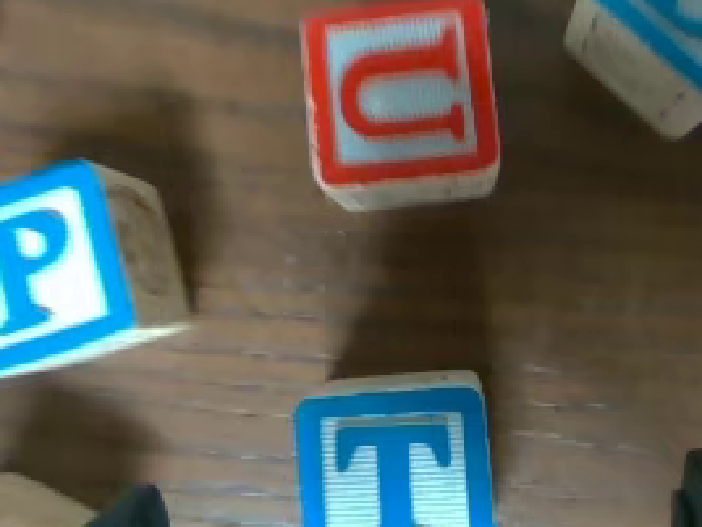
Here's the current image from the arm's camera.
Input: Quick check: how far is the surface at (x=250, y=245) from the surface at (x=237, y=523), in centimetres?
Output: 5.3 centimetres
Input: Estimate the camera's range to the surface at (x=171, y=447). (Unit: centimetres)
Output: 16.9 centimetres
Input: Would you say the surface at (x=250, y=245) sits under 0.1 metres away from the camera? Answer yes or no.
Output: no
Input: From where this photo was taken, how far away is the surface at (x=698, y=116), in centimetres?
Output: 14.0 centimetres
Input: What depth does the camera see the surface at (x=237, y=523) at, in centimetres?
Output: 16.6 centimetres
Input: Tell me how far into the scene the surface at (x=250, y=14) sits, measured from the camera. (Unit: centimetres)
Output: 17.2 centimetres
